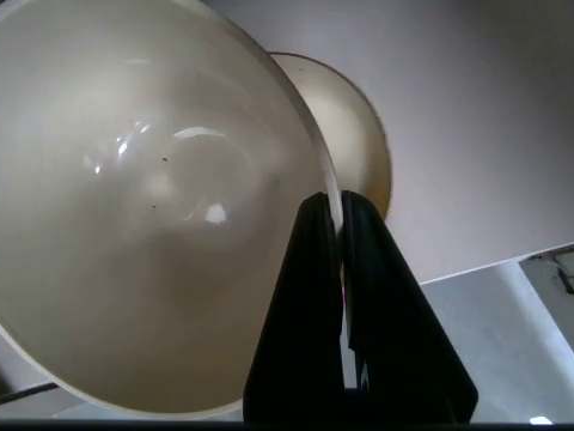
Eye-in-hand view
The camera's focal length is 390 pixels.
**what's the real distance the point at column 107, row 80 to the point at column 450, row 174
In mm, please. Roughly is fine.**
Roughly 163 mm

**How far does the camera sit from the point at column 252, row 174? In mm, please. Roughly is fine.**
Roughly 179 mm

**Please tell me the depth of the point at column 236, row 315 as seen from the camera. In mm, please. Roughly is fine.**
Roughly 173 mm

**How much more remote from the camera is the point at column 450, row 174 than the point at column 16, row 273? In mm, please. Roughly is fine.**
Roughly 29 mm

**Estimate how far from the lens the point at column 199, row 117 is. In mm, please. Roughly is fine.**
Roughly 180 mm

